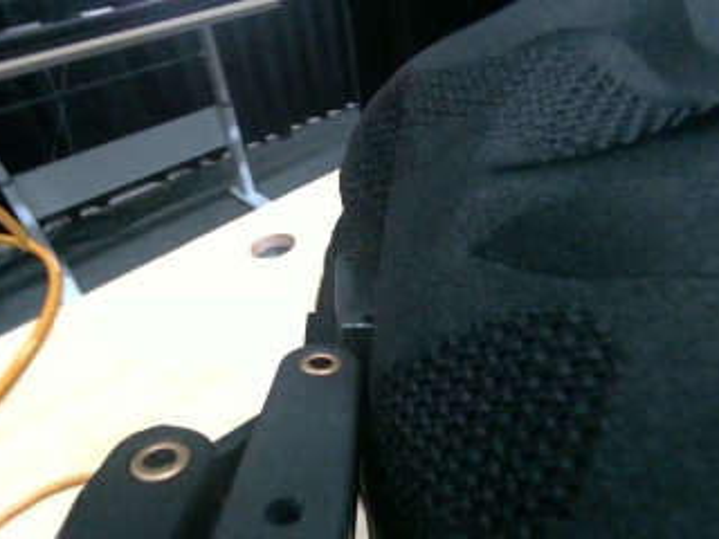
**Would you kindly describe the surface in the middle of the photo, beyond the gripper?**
A pale, light wood-coloured tabletop.

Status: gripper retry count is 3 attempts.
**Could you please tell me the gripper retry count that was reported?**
The reported gripper retry count is 3 attempts.

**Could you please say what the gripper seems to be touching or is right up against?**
It appears to be right up against a dark fabric item with textured, knobbly patches.

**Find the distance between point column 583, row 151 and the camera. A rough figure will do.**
About 68 mm.

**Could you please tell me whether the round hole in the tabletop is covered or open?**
The round hole in the tabletop is open.

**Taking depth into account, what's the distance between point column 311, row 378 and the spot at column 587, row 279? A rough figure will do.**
About 42 mm.

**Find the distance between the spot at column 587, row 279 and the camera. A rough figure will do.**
About 61 mm.

